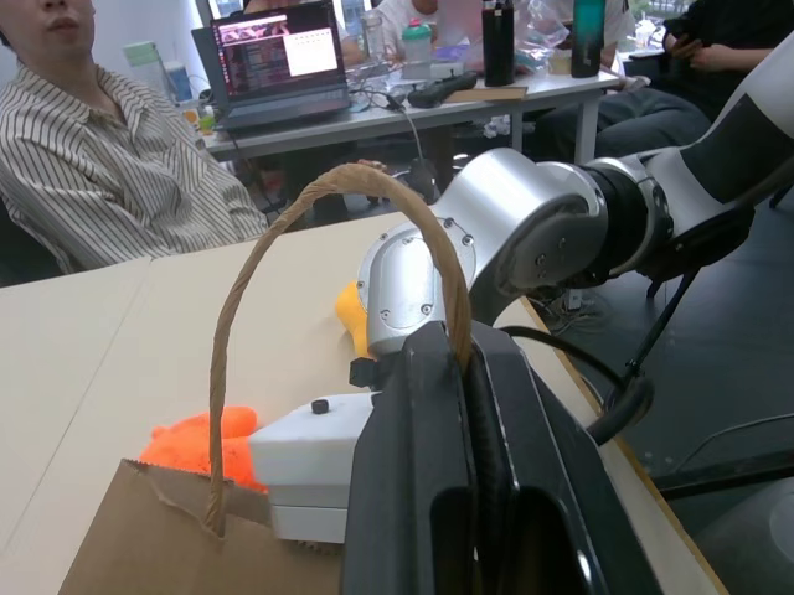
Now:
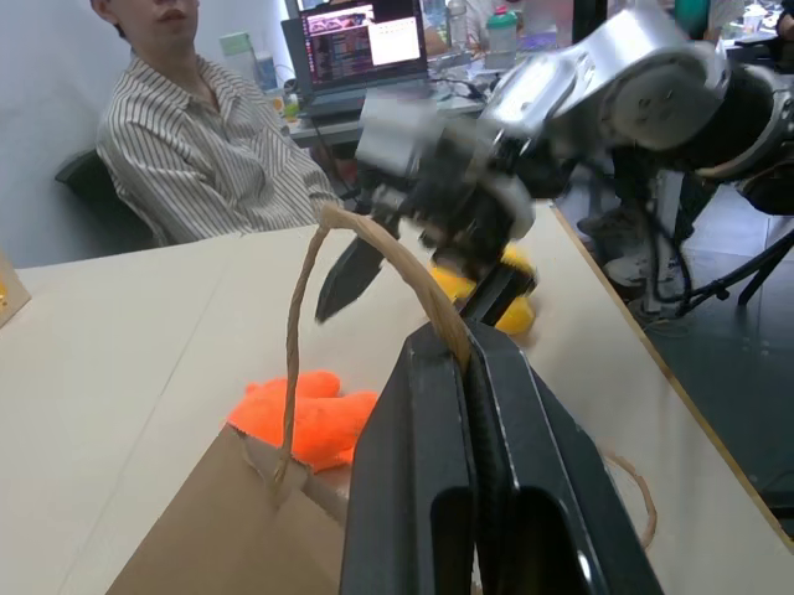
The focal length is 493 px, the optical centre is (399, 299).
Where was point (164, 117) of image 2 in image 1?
[61, 131]
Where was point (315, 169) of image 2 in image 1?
[235, 183]
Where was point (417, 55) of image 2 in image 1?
[334, 66]
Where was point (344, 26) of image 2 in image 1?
[258, 36]
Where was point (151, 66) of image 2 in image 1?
[43, 77]
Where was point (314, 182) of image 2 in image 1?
[234, 197]
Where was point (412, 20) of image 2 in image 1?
[327, 31]
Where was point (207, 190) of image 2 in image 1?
[115, 209]
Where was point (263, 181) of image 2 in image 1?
[179, 198]
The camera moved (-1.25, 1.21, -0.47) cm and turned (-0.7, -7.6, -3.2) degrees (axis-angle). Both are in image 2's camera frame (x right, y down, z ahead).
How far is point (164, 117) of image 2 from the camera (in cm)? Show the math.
Same point in image 1: (61, 131)
Lens distortion: small
Without the rotation = (61, 131) rotated by (0.7, 7.6, 3.2) degrees = (157, 122)
Parallax in x = 157 − 164 = -7 px, too small to triangulate
Depth ≈ 87.2 cm
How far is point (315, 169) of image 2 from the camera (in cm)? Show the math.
Same point in image 1: (235, 183)
Lens distortion: small
Without the rotation = (235, 183) rotated by (0.7, 7.6, 3.2) degrees = (311, 174)
Parallax in y = 174 − 169 = 5 px, too small to triangulate
Depth ≈ 107.5 cm
